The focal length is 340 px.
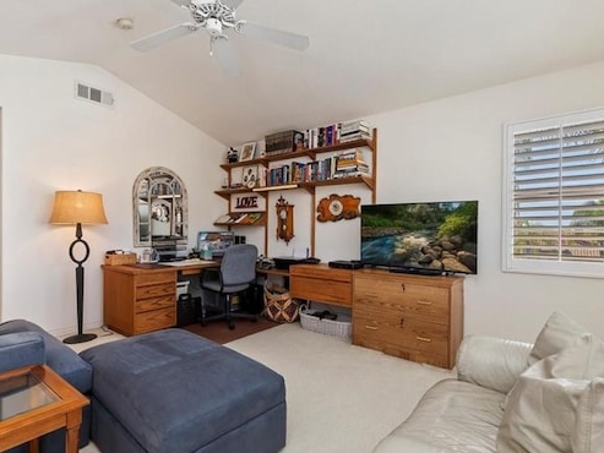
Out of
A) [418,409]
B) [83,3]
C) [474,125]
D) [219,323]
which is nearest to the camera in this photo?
[418,409]

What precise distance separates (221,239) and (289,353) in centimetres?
226

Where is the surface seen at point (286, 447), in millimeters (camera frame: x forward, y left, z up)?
(1771, 84, -1170)

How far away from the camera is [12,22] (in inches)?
107

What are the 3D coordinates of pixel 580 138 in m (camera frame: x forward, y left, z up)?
(2.61, -2.12, 0.67)

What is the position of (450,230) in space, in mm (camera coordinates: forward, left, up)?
(2978, -1298, -39)

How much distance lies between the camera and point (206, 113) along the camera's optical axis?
4.31 meters

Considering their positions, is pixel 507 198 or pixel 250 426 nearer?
pixel 250 426

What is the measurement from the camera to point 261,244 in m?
4.82

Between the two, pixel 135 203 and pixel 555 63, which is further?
pixel 135 203

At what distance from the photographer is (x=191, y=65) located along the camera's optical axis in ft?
11.1

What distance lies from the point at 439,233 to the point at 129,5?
3.15 metres

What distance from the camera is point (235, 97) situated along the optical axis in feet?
12.5

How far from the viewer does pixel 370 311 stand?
126 inches

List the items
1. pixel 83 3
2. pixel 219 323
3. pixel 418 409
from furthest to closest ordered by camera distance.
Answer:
pixel 219 323
pixel 83 3
pixel 418 409

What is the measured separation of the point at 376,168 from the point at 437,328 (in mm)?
1760

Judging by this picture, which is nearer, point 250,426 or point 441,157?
point 250,426

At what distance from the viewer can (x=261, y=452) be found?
1619mm

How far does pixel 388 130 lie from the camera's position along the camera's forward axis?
362 cm

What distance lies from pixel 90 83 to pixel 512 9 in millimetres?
3971

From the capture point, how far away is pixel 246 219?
15.9 feet

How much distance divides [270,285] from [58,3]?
10.9ft

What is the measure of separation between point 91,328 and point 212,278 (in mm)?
1413
